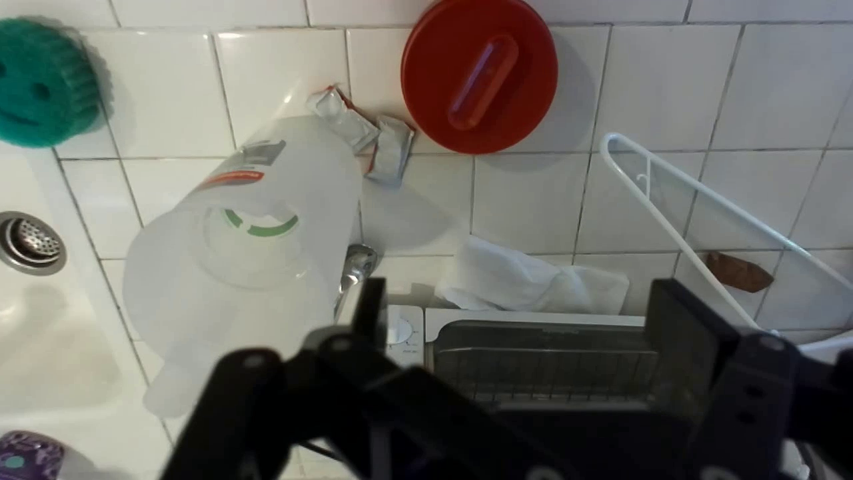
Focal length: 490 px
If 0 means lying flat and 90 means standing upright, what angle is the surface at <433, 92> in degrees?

8

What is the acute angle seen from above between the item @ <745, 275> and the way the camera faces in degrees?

74

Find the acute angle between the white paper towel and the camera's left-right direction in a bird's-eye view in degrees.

15

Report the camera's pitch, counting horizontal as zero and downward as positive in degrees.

60

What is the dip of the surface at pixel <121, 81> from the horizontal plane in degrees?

0

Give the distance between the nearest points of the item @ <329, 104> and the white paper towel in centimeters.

14.0

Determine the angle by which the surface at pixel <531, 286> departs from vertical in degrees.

78

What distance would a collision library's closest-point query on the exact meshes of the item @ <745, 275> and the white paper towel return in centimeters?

8.2

